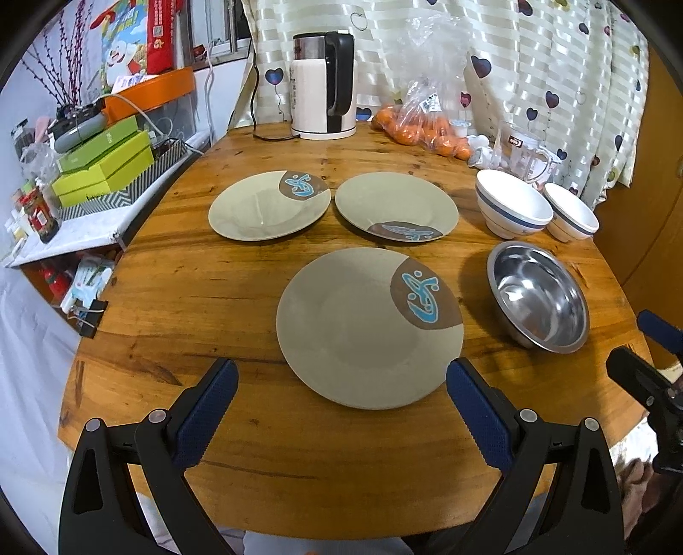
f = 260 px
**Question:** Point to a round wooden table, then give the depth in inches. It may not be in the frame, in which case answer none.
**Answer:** column 179, row 299, 9 in

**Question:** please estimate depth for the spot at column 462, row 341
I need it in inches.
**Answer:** 7 in

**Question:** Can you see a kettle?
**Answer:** yep

